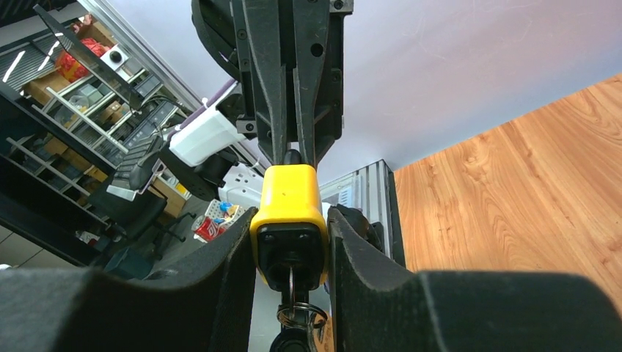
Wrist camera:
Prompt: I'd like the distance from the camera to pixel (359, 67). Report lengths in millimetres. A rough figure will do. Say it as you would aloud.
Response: six hundred seventy-four millimetres

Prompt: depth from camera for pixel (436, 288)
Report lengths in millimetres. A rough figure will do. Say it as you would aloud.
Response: thirty-five millimetres

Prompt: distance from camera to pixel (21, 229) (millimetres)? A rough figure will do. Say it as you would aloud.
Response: three thousand three hundred forty-six millimetres

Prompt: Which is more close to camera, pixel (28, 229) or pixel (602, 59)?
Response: pixel (602, 59)

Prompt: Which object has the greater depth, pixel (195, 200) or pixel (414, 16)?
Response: pixel (195, 200)

